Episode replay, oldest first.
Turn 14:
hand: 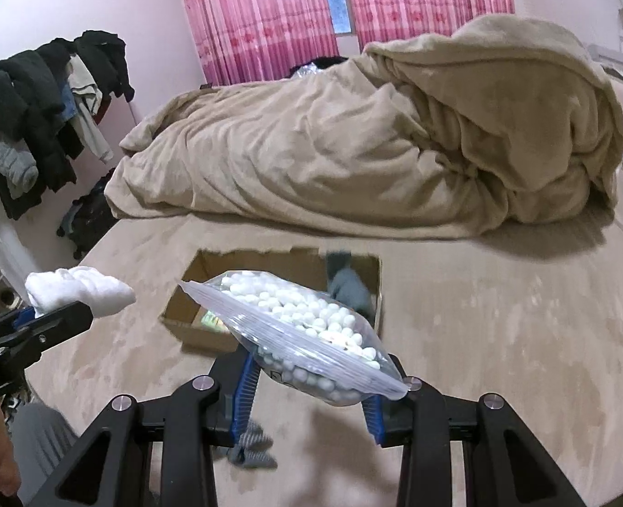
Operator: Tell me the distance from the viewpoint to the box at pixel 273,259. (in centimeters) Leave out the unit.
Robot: 35.8
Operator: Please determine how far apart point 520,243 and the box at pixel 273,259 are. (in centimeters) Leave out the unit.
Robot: 40.5
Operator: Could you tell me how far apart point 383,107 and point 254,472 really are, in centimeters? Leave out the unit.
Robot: 49.4
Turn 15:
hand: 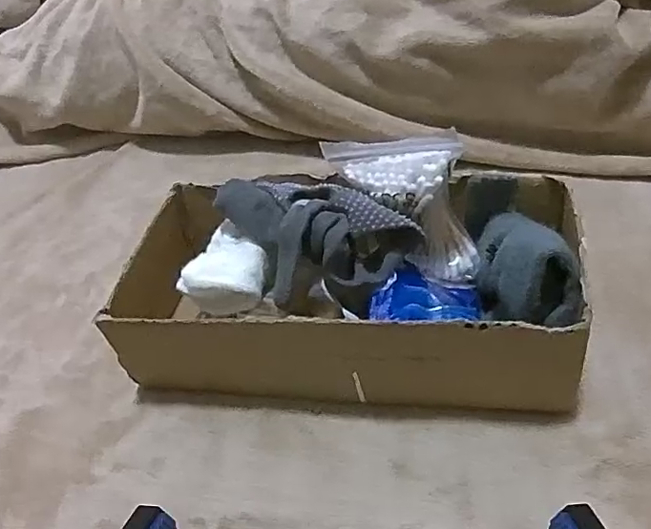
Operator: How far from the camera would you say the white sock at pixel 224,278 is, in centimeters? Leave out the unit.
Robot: 30.9
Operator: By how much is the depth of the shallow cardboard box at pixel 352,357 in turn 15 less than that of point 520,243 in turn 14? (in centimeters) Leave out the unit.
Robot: 11.1
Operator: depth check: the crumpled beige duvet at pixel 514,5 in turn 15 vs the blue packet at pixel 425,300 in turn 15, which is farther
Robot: crumpled beige duvet
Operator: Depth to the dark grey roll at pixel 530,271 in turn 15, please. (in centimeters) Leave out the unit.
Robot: 26.0
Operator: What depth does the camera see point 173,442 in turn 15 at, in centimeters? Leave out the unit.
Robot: 30.9
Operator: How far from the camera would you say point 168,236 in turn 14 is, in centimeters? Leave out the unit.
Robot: 55.1
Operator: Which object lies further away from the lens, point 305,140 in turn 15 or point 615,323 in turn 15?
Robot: point 305,140 in turn 15
